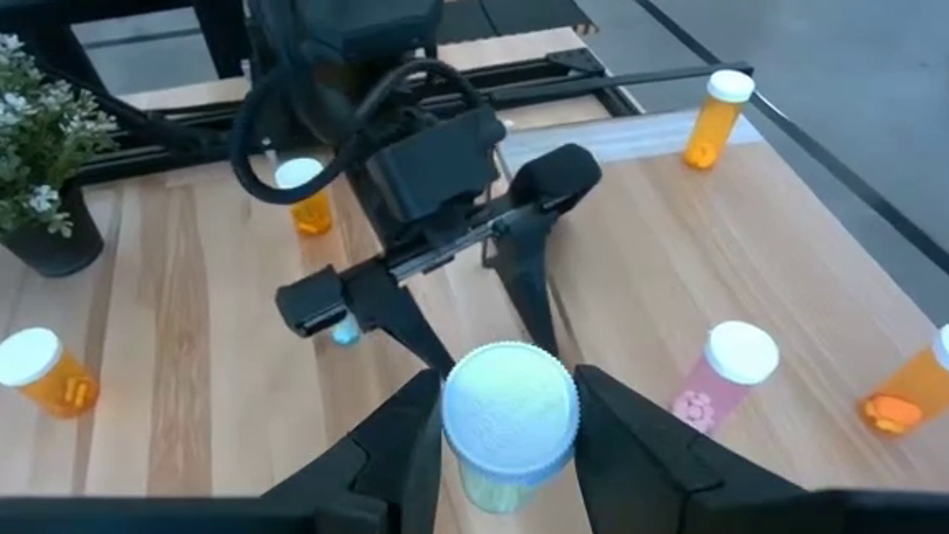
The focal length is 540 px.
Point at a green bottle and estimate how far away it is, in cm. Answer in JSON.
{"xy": [506, 427], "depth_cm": 9.3}
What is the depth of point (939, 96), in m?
2.137
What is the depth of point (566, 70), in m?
0.690
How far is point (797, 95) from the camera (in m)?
2.156
